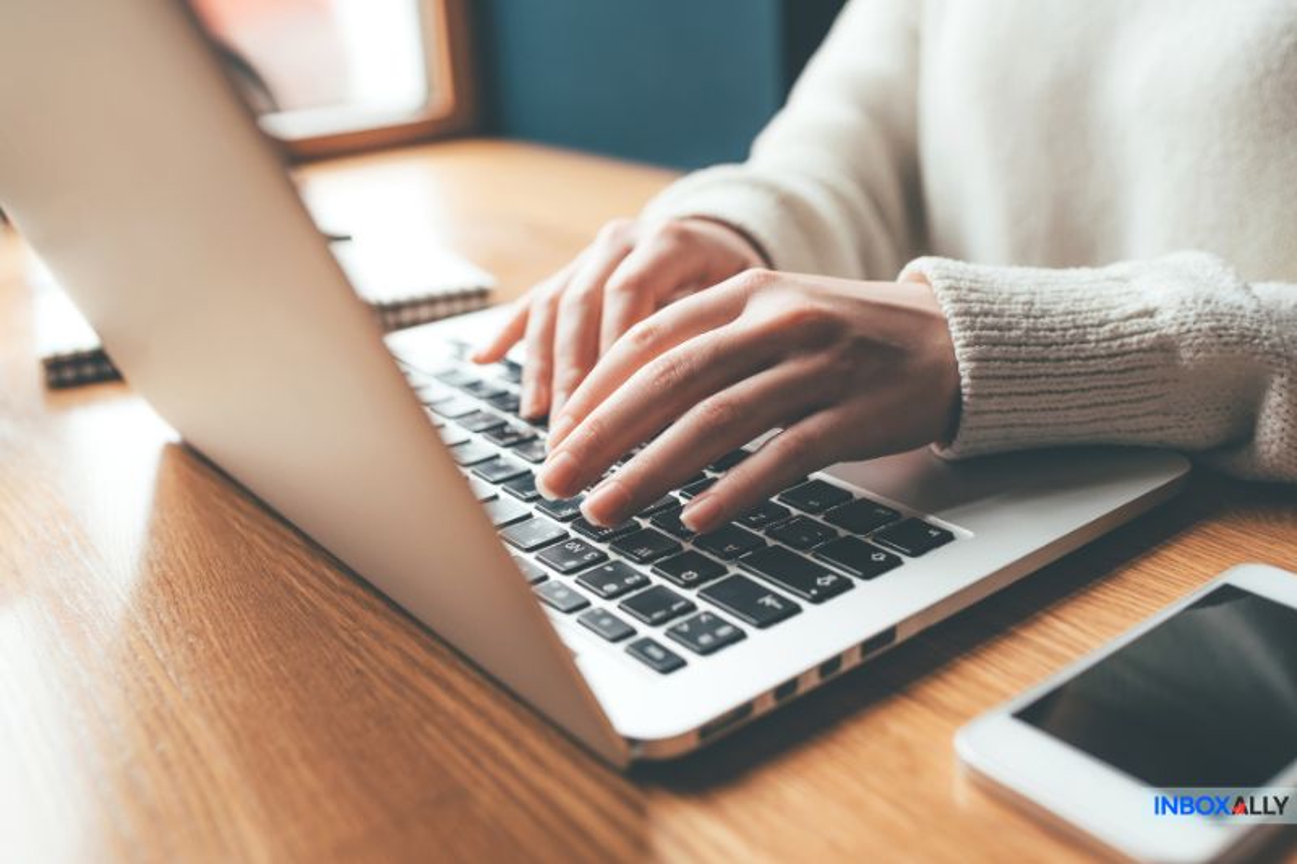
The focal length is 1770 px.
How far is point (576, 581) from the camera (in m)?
0.55
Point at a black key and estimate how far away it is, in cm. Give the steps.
Position in the image: (795, 574)
Edge pixels: (743, 556), (848, 590)
Apparent size = sqrt((848 - 743)^2 + (590 - 556)^2) = 110 px
Physical size: about 3.4 cm
Depth = focal length * physical size / apparent size = 1770 * 3.4 / 110 = 54.7 cm
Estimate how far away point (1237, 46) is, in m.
0.75
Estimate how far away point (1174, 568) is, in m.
0.58
